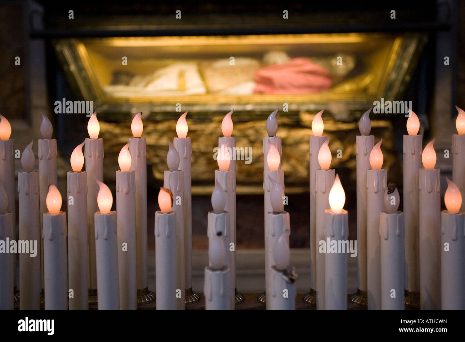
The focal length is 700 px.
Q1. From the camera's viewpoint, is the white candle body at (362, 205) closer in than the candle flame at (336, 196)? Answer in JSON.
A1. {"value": false}

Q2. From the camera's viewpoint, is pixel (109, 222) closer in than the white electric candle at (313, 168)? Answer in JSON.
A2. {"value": true}

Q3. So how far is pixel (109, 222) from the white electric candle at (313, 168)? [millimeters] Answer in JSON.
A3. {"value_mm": 283}

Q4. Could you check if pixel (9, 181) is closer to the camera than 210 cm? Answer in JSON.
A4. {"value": true}

